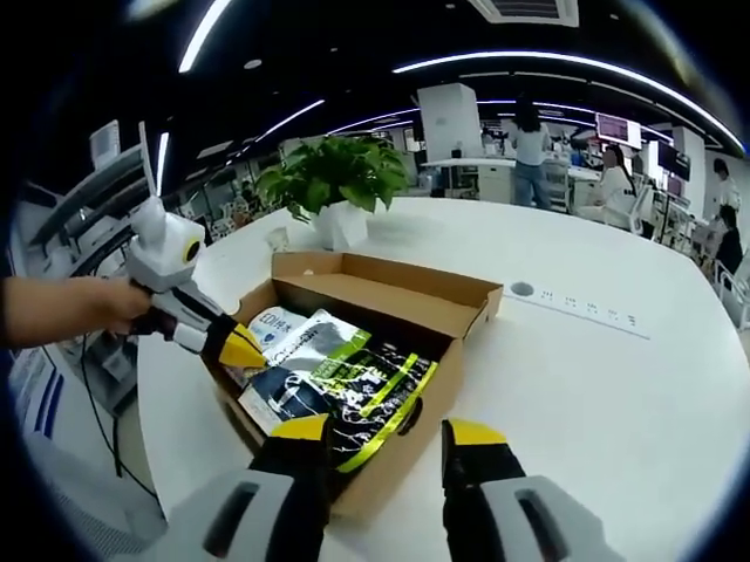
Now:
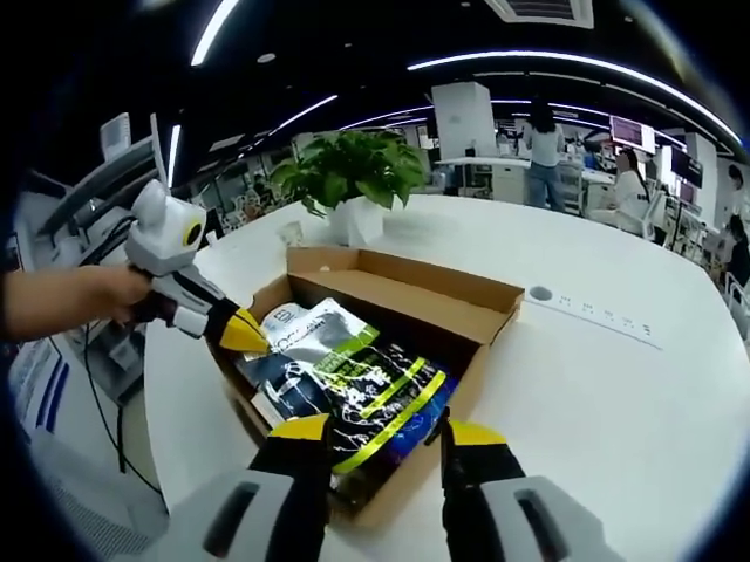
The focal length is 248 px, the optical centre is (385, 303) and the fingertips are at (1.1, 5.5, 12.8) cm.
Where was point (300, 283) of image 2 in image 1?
[285, 287]
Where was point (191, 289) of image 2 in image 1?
[190, 305]
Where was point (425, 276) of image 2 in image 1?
[407, 277]
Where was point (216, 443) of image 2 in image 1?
[213, 450]
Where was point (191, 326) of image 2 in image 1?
[190, 342]
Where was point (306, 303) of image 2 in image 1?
[292, 307]
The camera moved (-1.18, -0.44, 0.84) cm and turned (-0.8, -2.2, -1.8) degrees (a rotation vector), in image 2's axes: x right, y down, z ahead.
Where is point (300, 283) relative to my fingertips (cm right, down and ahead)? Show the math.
In image 1: (285, 287)
Lens distortion: small
With the camera's turn undone = (285, 287) rotated by (0.8, 2.2, 1.8) degrees = (296, 281)
Disparity in x = 296 - 300 = -4 px, too small to triangulate
Depth by eye ~ 32.7 cm
Right of the camera ~ -11.8 cm
Down from the camera ~ -2.8 cm
Offset = (right, down, depth) - fingertips = (-11.8, -2.8, 32.7) - (1.1, 5.5, 12.8) = (-12.9, -8.3, 19.9) cm
Would the fingertips close on that exact spot? no
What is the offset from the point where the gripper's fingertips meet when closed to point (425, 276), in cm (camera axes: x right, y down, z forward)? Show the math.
In image 1: (407, 277)
Lens distortion: small
With the camera's turn undone = (407, 277) rotated by (0.8, 2.2, 1.8) degrees = (418, 274)
Disparity in x = 418 - 425 = -7 px, too small to triangulate
Depth by eye ~ 37.2 cm
Right of the camera = (x - centre x) * depth / focal length = (425 - 385) * 37.2 / 248 = 6.0 cm
Down from the camera = (y - centre y) * depth / focal length = (276 - 303) * 37.2 / 248 = -4.1 cm
Offset = (right, down, depth) - fingertips = (6.0, -4.1, 37.2) - (1.1, 5.5, 12.8) = (4.9, -9.6, 24.4) cm
Would the fingertips close on that exact spot? no
